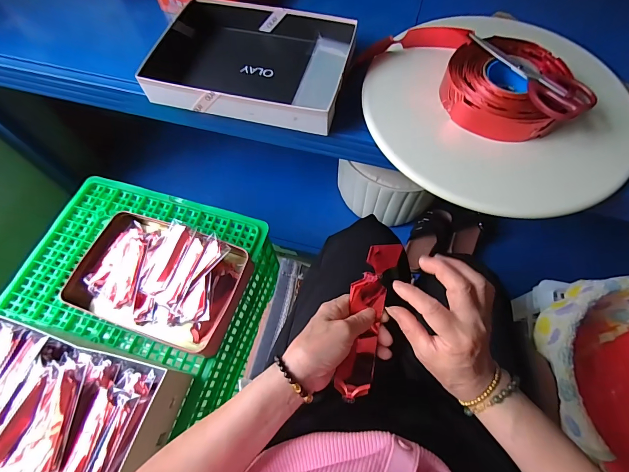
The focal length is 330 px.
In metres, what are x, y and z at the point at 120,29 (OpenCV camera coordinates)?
(-0.428, -0.455, 0.738)

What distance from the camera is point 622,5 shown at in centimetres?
83.6

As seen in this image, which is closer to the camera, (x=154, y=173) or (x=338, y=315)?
(x=338, y=315)

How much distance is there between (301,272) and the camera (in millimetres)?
596

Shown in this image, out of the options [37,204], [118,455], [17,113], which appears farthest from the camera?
[37,204]

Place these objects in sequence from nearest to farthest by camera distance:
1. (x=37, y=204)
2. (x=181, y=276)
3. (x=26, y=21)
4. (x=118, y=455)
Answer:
(x=118, y=455) → (x=181, y=276) → (x=26, y=21) → (x=37, y=204)

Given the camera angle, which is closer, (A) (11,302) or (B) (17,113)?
(A) (11,302)

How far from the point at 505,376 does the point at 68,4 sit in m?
1.059

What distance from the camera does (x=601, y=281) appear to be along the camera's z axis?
533 millimetres

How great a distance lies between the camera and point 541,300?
0.651 metres

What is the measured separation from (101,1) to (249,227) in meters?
0.581

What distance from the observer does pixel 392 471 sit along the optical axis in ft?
0.924

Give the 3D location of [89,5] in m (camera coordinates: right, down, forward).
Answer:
(-0.486, -0.500, 0.726)

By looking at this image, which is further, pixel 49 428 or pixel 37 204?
pixel 37 204

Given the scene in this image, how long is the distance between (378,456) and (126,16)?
928mm

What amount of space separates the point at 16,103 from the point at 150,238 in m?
0.530

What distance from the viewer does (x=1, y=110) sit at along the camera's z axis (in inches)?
30.85

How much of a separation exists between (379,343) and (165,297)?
16.70 inches

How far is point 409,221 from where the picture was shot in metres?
0.989

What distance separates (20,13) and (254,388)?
962 mm

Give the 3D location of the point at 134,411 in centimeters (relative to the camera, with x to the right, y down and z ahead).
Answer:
(-26.3, 25.7, 49.4)

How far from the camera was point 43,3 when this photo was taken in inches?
29.08

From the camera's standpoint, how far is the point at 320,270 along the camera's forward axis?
55.7cm
